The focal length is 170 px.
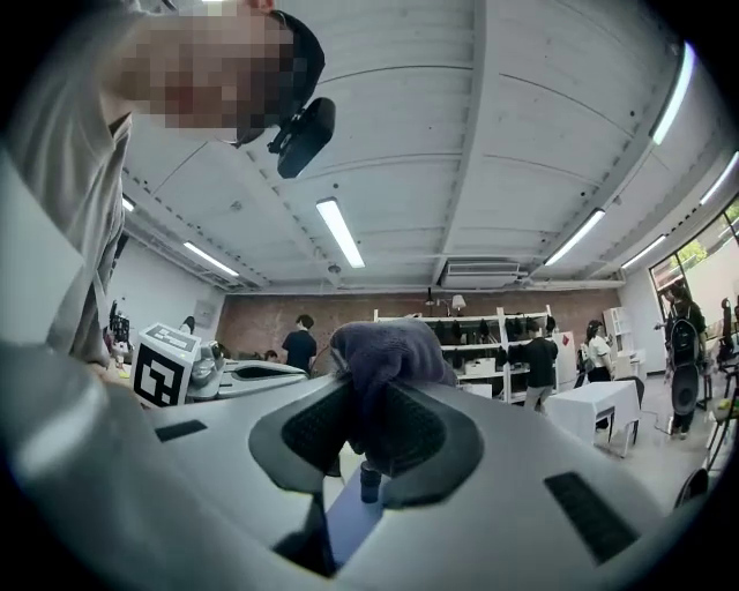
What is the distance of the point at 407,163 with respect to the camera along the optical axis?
1399 millimetres

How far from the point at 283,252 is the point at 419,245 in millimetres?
2335

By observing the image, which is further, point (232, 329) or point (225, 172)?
point (232, 329)

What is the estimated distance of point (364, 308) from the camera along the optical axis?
3.42 metres

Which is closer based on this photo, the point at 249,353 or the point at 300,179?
the point at 300,179

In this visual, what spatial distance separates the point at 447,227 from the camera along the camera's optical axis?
2.04 metres

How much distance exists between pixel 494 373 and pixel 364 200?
9.370 feet

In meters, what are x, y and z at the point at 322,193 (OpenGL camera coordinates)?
(-0.520, 1.075, -1.764)

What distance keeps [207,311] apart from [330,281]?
393.9cm

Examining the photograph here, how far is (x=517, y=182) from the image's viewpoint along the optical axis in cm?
134.0

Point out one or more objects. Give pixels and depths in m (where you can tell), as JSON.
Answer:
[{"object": "white panelled ceiling", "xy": [495, 139]}, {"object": "red brick back wall", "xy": [345, 309], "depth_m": 3.493}]

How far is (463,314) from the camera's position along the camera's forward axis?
9.173 ft

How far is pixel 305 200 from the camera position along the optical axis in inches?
73.16

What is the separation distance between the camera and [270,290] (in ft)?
13.49

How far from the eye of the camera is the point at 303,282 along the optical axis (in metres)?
3.96

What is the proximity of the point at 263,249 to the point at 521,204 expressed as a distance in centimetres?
395.8

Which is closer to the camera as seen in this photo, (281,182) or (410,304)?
(281,182)

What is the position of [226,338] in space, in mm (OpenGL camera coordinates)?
(-3851, -1307, -3877)
